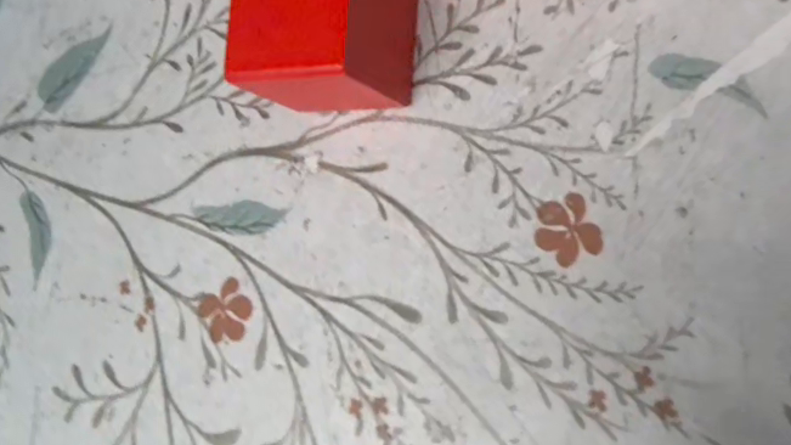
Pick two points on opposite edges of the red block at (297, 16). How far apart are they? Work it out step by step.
Real span ≈ 4.0 cm
Opposite edges: (230, 12), (415, 25)
Span in the image = √((415 - 230)² + (25 - 12)²) = 185 px
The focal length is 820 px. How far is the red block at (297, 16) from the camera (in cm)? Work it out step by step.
Distance from the camera = focal length · real span / span in the image = 820 · 4.0 / 185 = 17.7 cm
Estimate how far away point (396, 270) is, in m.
0.18
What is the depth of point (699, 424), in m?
0.15
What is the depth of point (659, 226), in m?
0.16
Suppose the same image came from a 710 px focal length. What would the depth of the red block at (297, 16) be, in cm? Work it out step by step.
Distance from the camera = focal length · real span / span in the image = 710 · 4.0 / 185 = 15.4 cm
